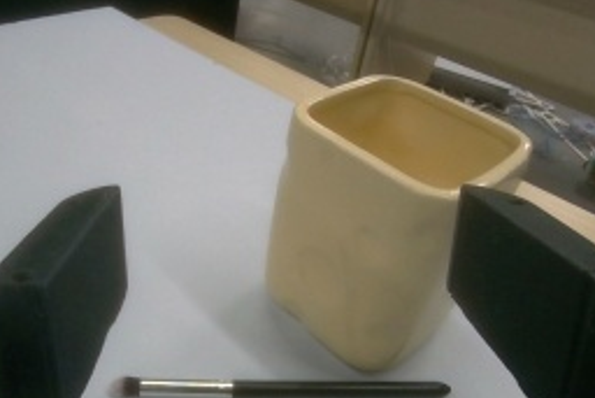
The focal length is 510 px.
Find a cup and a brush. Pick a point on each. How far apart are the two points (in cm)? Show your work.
Cup: pixel (389, 215), depth ≈ 18.7 cm
Brush: pixel (280, 387), depth ≈ 22.7 cm
Offset in the image plane ≈ 8.8 cm
Depth offset = 22.7 - 18.7 = 4.0 cm
Straight-line distance = sqrt(offset in the image plane^2 + depth offset^2) = sqrt(8.8^2 + 4.0^2) = 9.7 cm
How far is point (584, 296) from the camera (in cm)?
6.7
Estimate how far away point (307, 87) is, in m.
0.512
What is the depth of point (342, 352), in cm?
24.3
